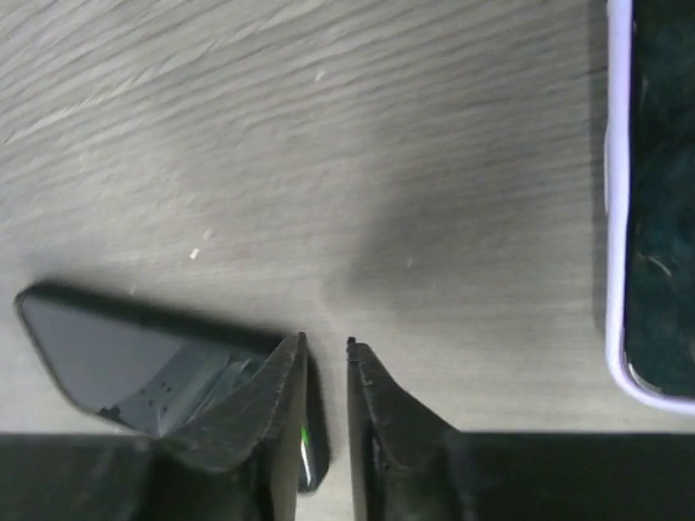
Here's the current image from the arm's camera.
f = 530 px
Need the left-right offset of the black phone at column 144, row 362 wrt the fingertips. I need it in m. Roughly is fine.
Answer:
0.08 meters left to line up with the black phone at column 144, row 362.
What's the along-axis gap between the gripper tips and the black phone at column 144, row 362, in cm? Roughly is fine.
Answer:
Roughly 3 centimeters.
